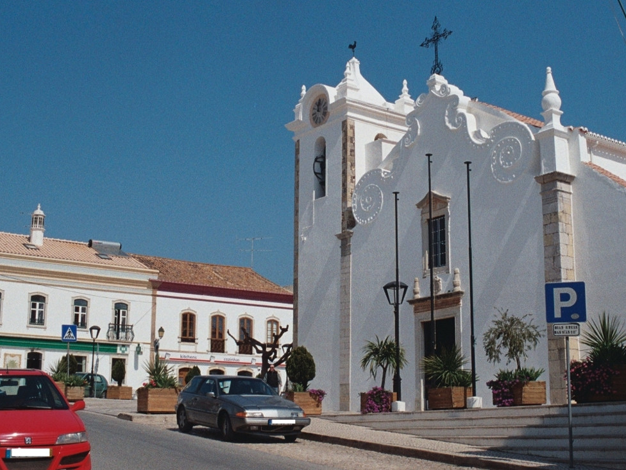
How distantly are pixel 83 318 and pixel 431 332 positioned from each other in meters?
25.2

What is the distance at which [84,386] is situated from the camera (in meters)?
30.8

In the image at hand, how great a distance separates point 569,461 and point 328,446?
5160 millimetres

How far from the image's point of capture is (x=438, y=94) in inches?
1044

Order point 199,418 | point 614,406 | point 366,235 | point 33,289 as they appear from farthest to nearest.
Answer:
point 33,289 > point 366,235 > point 199,418 > point 614,406

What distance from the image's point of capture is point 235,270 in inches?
2156

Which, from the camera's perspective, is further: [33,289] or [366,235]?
[33,289]

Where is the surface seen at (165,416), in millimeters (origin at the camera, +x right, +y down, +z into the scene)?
(-3940, 4826, 22647)

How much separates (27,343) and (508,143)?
2927 centimetres

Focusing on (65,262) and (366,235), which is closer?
(366,235)

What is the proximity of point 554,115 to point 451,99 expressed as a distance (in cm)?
422

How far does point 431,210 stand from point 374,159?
478cm

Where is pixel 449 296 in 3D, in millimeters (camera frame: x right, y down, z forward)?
(3890, 1747, 24559)

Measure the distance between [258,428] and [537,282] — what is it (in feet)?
29.9

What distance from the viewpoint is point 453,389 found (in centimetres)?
1851

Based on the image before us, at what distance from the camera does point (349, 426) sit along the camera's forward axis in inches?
793

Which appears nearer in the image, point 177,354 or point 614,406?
point 614,406

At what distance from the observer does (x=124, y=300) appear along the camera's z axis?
153 ft

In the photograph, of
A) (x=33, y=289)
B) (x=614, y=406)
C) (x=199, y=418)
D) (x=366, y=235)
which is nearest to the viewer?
(x=614, y=406)

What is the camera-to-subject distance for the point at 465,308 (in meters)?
24.1

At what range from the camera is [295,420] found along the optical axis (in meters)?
17.2

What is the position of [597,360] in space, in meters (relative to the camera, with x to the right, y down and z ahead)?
(4.98, 2.19, 15.21)

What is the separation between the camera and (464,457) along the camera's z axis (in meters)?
13.9
